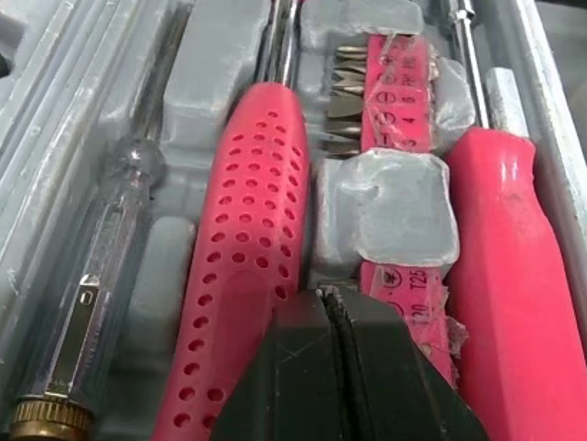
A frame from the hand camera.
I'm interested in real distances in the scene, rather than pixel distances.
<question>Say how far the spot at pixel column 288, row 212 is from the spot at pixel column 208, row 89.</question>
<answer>About 3.7cm.</answer>
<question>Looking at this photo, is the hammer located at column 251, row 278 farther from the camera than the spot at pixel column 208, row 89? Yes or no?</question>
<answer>No.</answer>
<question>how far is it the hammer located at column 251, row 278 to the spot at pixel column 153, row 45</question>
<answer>About 7.1cm.</answer>
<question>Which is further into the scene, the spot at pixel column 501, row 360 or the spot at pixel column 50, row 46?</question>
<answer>The spot at pixel column 50, row 46.</answer>
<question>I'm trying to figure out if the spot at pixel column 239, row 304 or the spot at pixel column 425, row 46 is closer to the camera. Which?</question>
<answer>The spot at pixel column 239, row 304.</answer>
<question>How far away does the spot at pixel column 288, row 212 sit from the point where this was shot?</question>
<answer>About 11.3cm.</answer>
